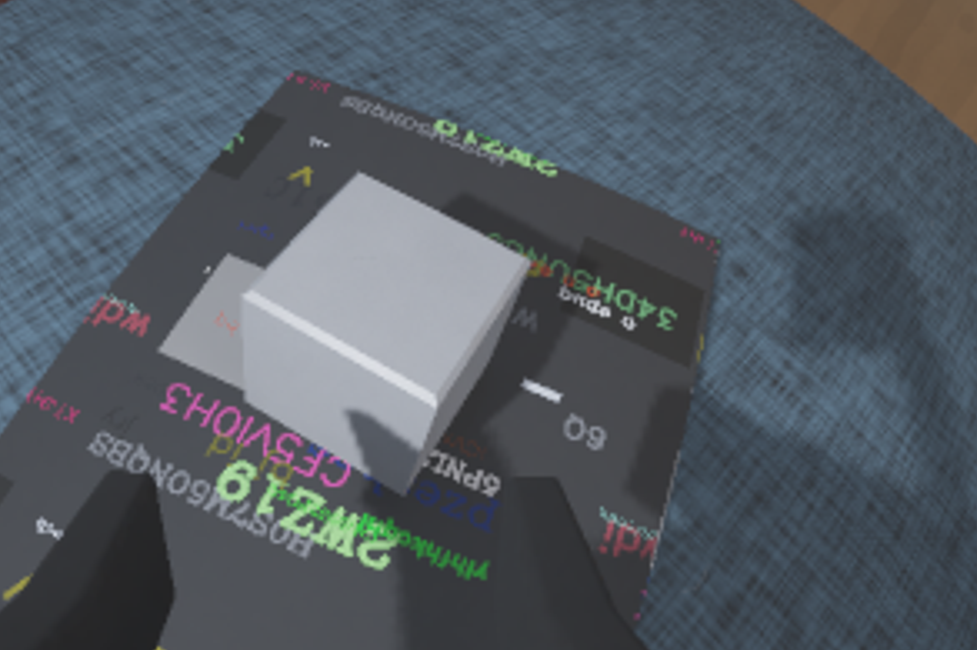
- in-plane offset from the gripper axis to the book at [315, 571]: 0.3 inches to the left, 1.7 inches down
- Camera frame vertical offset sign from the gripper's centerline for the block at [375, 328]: Up
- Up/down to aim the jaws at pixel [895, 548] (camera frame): Down
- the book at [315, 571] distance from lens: 6.9 inches
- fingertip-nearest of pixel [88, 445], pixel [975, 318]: Pixel [88, 445]
